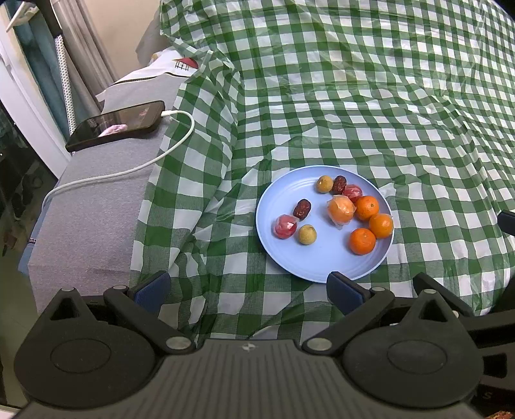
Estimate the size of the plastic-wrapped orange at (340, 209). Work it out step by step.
Real size: about 4.0 cm
Edge pixels: (331, 199), (350, 221)
Size in pixels = sqrt((350 - 331)^2 + (221 - 199)^2) = 29 px
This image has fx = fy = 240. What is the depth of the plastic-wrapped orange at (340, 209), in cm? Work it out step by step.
Depth = focal length * real size / size in pixels = 240 * 4.0 / 29 = 33.1 cm
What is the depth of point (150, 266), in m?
0.20
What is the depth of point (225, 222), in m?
0.36
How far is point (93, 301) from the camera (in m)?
0.08
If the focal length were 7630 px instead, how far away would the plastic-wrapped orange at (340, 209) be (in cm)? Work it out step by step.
Depth = focal length * real size / size in pixels = 7630 * 4.0 / 29 = 1052.4 cm
